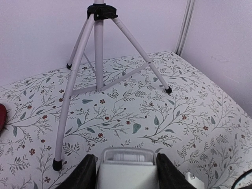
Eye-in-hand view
Prompt: The metronome seen at column 125, row 174 — depth? (in cm) Reply in plain English.
Response: Roughly 7 centimeters.

Prompt: Depth to the spot at pixel column 235, row 55, please. (in cm) Reply in plain English.
Response: About 44 centimeters from the camera.

Prompt: depth from camera for the spot at pixel column 74, row 6
(in cm) Reply in plain English.
Response: The spot at pixel column 74, row 6 sits about 37 centimeters away.

